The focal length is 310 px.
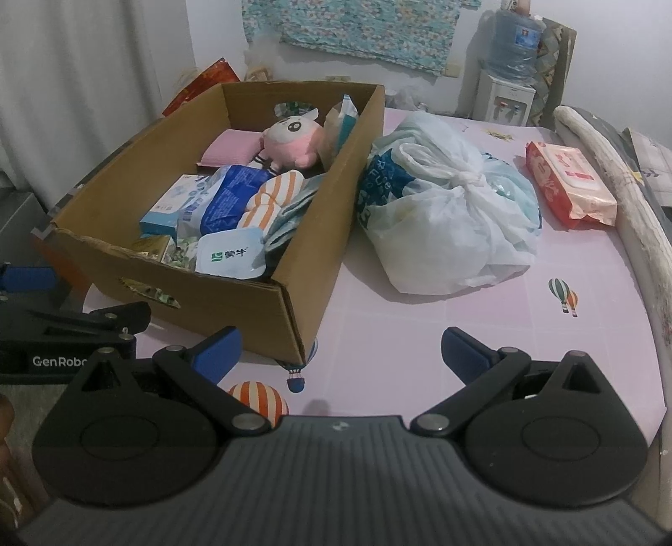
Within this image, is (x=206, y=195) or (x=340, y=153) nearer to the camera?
(x=340, y=153)

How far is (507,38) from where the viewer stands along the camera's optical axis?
1.169 meters

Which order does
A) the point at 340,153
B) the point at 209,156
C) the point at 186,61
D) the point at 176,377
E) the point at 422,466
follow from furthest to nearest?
the point at 186,61 > the point at 209,156 > the point at 340,153 > the point at 176,377 > the point at 422,466

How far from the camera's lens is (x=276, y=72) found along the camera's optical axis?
1.719 m

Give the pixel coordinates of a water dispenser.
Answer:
(508, 72)

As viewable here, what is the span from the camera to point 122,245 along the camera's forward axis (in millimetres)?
341

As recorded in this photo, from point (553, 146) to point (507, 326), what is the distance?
14.84 inches

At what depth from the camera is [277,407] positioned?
9.17 inches

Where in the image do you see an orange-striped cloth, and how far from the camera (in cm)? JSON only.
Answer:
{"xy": [273, 193], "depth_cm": 34.0}

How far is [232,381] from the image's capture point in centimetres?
25.1

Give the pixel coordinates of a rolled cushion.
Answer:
[622,181]

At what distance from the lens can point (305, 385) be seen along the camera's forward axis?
24.8 cm

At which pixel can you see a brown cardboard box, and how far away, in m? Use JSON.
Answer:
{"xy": [235, 307], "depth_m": 0.206}

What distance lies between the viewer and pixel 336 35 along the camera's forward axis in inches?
58.72

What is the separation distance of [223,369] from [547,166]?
1.673 feet

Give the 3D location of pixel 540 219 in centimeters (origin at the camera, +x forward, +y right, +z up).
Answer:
(31.6, 23.6, 4.3)

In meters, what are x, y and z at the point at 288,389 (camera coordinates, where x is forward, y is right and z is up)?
(0.246, -0.043, -0.112)

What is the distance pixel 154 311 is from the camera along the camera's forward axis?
11.03 inches

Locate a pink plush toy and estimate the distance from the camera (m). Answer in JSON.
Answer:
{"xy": [292, 137], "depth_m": 0.403}

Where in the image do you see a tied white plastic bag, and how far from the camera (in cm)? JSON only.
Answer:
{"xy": [450, 210], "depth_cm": 26.9}

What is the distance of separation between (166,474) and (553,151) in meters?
0.589

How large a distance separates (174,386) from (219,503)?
42 mm

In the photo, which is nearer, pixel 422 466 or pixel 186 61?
pixel 422 466
